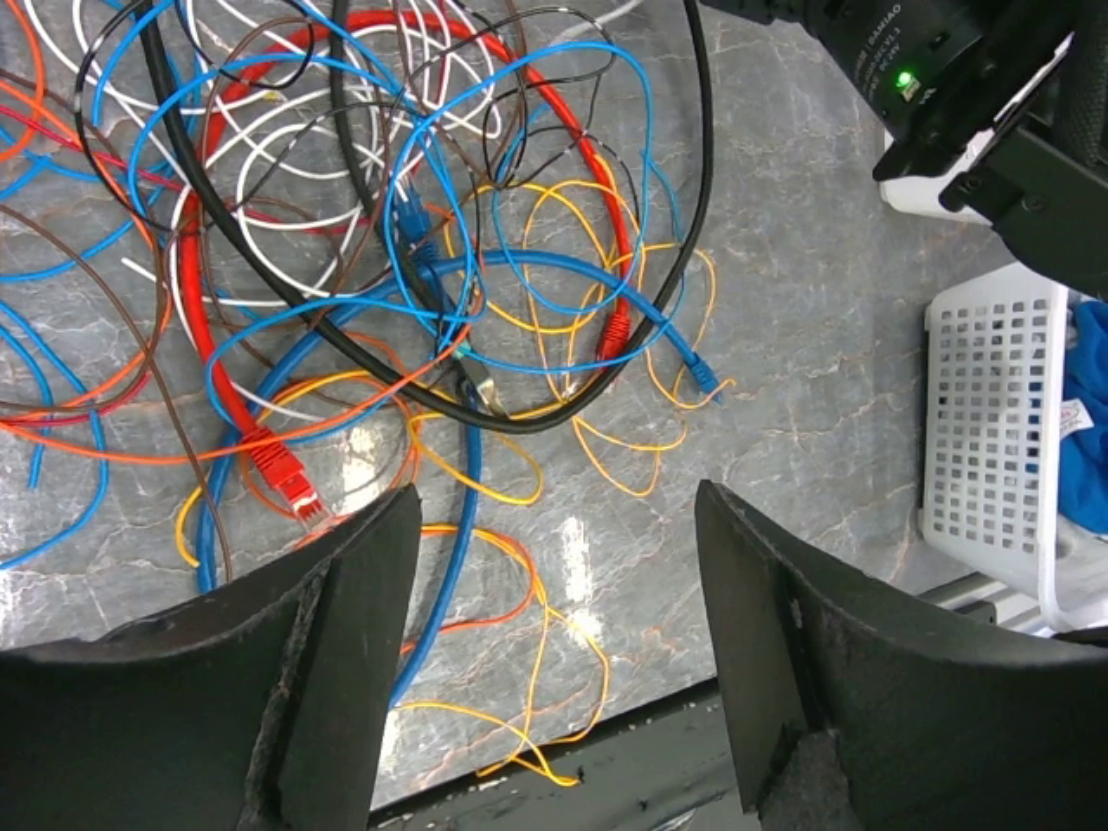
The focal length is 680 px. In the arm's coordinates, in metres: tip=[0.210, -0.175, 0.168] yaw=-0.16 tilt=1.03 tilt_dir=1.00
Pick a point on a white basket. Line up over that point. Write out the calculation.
White basket: at (998, 324)
Going straight down, the gripper lands at: (350, 471)
Offset right in the image ≈ 0.408 m
Offset up in the image ≈ 0.088 m
Image right, in the arm's axes = (cos(yaw), sin(yaw)) = (cos(-0.16), sin(-0.16)) = (0.987, -0.159)
Image up, in the arm's axes = (-sin(yaw), cos(yaw)) = (0.159, 0.987)
Move = offset right × image right + offset up × image up = 0.408 × (0.987, -0.159) + 0.088 × (0.159, 0.987) = (0.417, 0.022) m
Target = tip + move = (0.210, -0.175) + (0.417, 0.022) = (0.627, -0.153) m
Length of the move = √(0.417² + 0.022²) = 0.418 m
Lined up before the move (within 0.02 m)? 0.418 ≥ 0.02, so no
